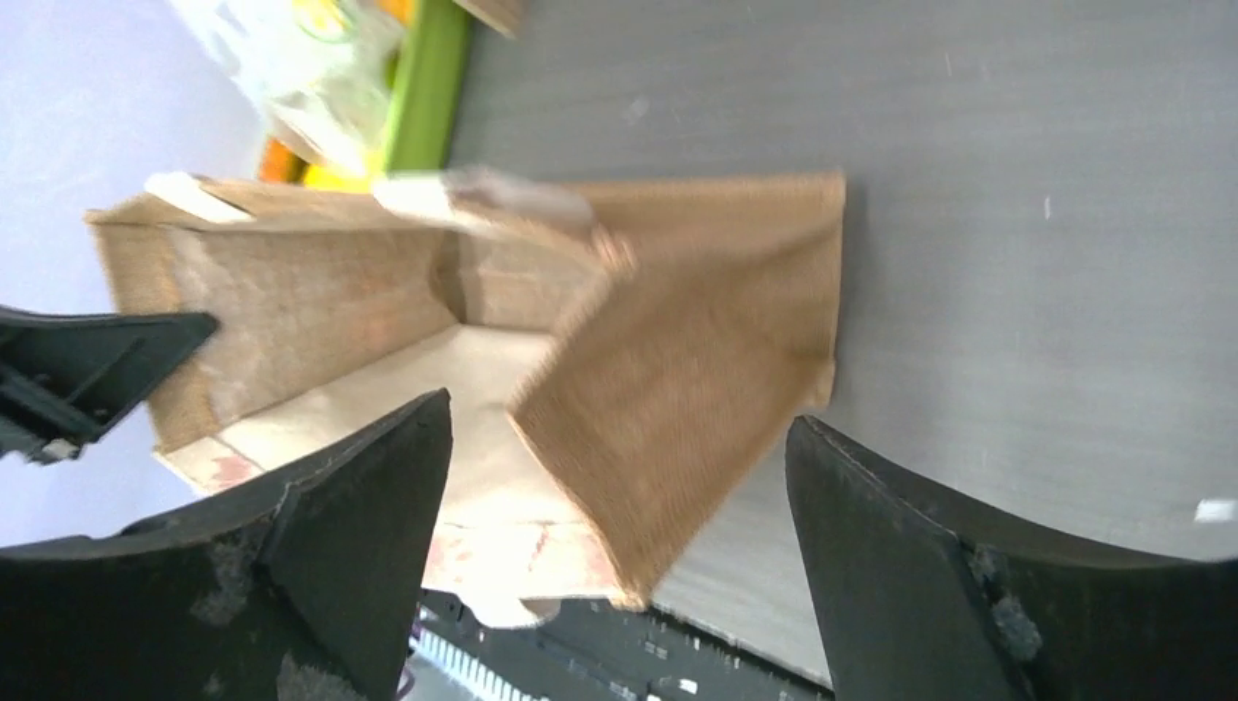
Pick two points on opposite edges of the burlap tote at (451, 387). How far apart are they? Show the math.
Physical size: about 39.0 cm
Edge pixels: (165, 385), (828, 390)
Size in the image = sqrt((828 - 165)^2 + (390 - 385)^2) = 663 px
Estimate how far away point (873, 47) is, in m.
0.410
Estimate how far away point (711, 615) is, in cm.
42.8
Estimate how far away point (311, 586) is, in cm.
8.6
